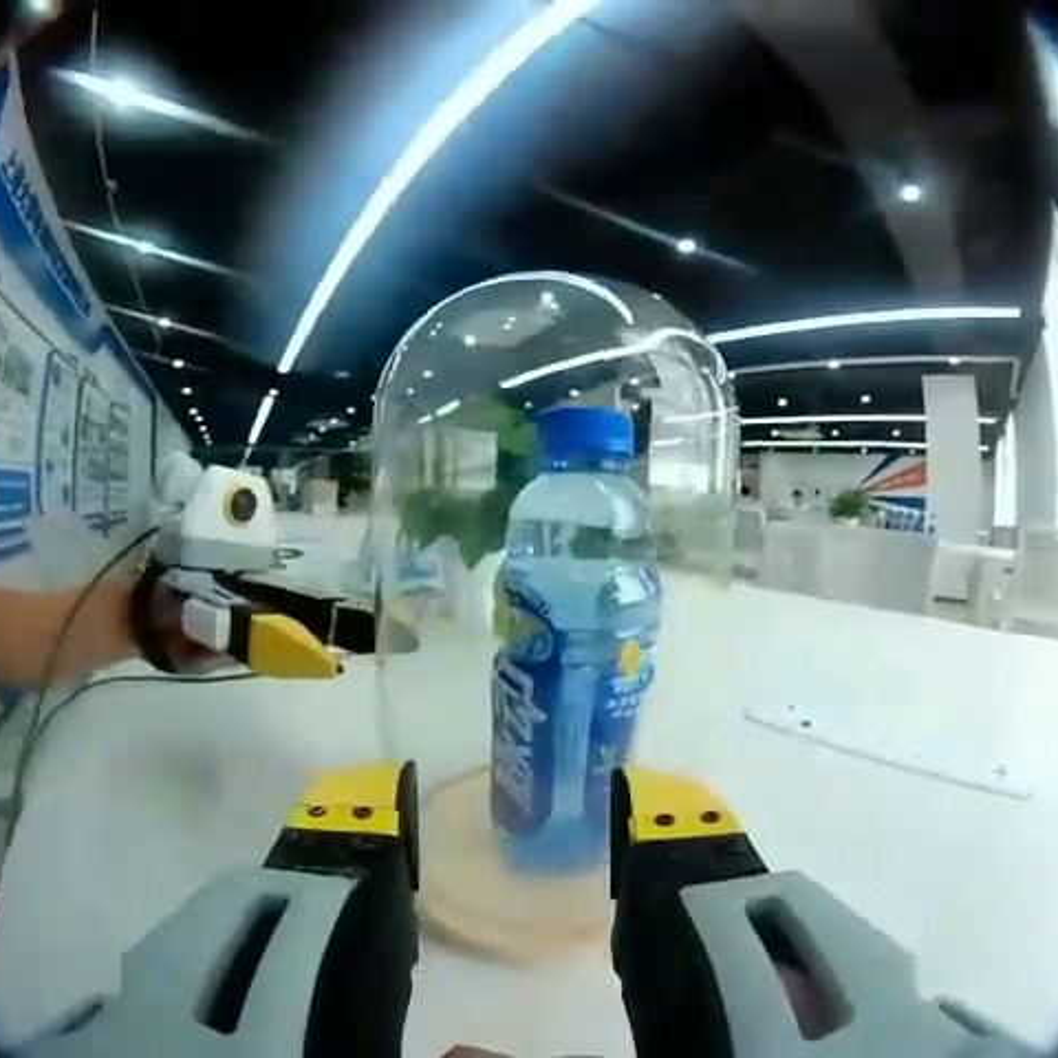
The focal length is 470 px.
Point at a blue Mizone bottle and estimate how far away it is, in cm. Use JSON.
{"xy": [578, 578], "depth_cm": 16.4}
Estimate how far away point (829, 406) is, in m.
4.189
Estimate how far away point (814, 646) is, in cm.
52.5
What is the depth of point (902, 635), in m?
0.521
